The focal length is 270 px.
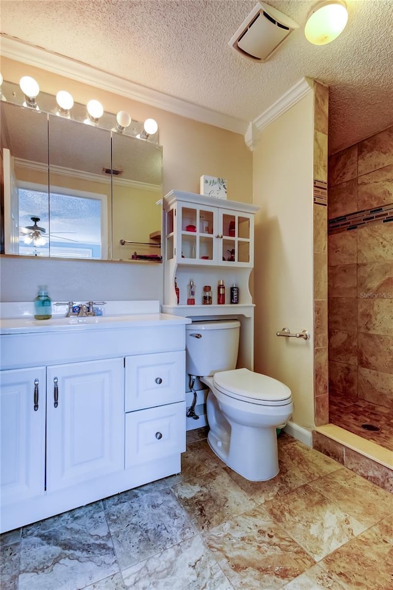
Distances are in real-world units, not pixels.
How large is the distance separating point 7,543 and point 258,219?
2.24 metres

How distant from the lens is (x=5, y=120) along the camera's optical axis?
55.9 inches

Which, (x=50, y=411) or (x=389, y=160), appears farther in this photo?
(x=389, y=160)

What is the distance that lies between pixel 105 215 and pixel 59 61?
2.82 ft

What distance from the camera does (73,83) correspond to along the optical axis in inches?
62.5

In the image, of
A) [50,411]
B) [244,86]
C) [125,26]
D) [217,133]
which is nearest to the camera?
[50,411]

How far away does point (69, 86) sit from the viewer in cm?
158

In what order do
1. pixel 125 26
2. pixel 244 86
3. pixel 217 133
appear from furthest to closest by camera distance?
1. pixel 217 133
2. pixel 244 86
3. pixel 125 26

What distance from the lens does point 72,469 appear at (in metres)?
1.13

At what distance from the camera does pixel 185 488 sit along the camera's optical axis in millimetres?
1311

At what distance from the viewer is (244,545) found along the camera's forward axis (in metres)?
1.01

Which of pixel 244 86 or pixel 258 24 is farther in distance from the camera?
pixel 244 86

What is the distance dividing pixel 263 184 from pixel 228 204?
0.48 metres

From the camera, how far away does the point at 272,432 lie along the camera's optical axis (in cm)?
141

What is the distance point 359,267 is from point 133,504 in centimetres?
234

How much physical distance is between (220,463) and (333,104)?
7.97 ft

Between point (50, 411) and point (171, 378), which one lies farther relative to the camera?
point (171, 378)

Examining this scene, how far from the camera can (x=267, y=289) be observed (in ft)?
6.68

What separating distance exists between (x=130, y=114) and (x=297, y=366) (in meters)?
1.96

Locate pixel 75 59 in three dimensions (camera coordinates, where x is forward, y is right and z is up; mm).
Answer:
(1514, -679, 1319)

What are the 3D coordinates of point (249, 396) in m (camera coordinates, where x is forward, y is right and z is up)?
(1.33, 0.26, -0.50)

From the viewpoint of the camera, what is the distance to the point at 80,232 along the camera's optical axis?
1571 millimetres

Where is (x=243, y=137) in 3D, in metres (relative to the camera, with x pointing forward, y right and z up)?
(2.16, 0.38, 1.26)
